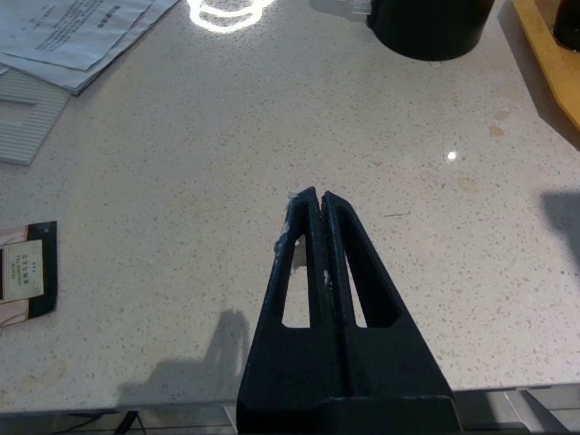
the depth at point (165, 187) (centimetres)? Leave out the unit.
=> 38.5
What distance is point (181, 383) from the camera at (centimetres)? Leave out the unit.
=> 30.0
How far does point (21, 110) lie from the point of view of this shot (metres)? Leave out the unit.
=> 0.424
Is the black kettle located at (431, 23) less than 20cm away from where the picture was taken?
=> no
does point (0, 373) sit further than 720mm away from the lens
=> no
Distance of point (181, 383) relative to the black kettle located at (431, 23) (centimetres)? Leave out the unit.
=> 42.9
